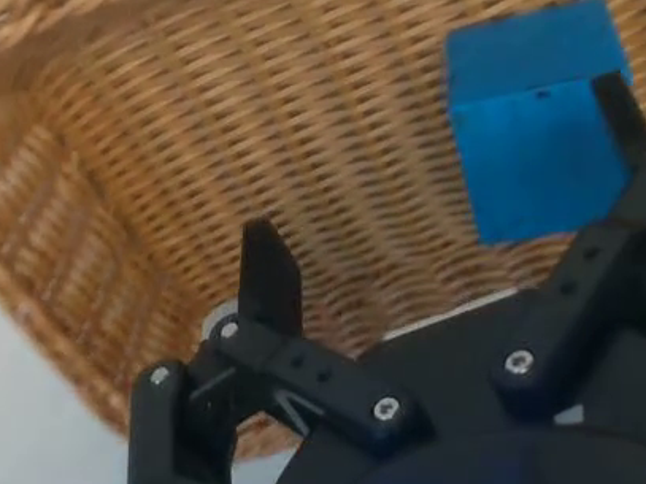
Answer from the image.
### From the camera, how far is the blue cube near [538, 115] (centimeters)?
27.0 cm

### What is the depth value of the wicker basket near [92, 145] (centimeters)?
35.5 cm

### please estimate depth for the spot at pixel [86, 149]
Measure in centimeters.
35.7 cm

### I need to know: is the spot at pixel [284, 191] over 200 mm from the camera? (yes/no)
yes

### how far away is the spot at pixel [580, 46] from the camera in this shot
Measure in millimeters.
278 mm

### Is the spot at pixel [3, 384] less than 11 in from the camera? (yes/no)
no

